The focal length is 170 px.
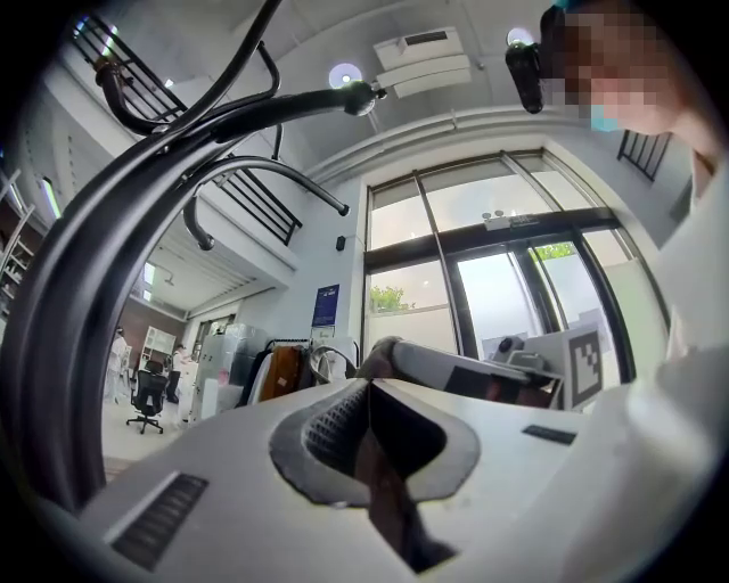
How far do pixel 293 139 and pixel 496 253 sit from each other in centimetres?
434.0

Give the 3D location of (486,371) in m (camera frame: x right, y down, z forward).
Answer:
(0.074, 0.050, 0.090)

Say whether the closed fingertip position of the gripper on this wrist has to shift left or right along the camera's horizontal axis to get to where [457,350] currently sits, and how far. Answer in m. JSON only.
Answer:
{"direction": "right", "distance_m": 0.726}

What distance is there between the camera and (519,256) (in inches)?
54.64

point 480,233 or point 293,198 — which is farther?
point 293,198

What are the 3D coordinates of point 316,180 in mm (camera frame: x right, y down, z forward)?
(-1073, -2294, 3060)

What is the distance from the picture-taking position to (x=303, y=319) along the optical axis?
1.813 meters

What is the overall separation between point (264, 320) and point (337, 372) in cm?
156.8

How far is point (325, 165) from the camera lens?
9.327 ft

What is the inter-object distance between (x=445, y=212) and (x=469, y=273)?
42.05 inches

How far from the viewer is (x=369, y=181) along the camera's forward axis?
295.3 centimetres

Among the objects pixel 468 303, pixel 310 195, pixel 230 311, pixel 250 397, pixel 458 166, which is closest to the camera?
pixel 250 397

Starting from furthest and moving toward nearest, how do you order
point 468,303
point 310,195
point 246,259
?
point 310,195, point 246,259, point 468,303

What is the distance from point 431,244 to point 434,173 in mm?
1892

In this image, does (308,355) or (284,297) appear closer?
(308,355)

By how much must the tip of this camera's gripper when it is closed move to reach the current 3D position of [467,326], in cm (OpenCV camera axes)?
(86.6, 24.4, 127.7)

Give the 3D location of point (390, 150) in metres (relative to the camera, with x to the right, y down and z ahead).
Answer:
(0.390, -2.601, 2.608)

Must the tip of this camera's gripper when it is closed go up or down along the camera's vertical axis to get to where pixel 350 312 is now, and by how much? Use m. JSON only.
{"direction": "down", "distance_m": 0.137}

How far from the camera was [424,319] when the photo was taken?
63.32 inches

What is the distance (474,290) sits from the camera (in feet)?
4.940

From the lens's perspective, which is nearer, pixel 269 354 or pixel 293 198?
pixel 269 354

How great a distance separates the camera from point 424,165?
8.555ft

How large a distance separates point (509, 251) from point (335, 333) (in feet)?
6.397

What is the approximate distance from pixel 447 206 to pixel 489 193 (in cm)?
70.0

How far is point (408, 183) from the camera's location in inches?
110.48

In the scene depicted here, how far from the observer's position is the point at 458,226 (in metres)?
1.947

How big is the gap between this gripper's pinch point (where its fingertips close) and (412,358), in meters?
0.024
